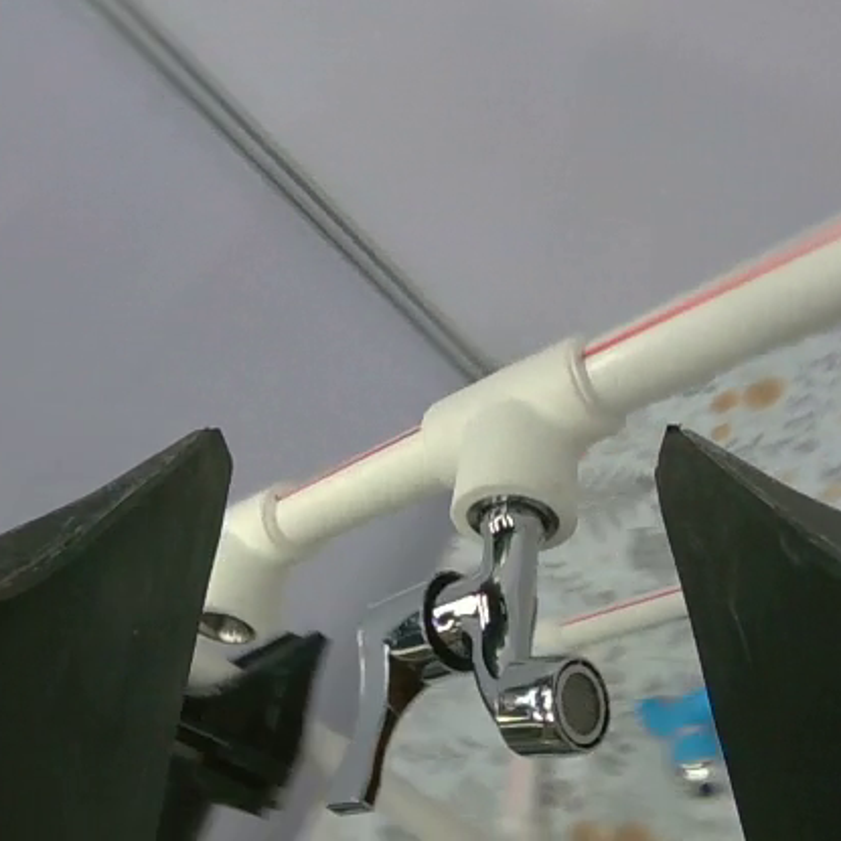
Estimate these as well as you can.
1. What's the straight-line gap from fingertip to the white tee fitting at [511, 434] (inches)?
3.5 in
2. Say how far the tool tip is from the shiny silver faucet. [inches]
3.4 in
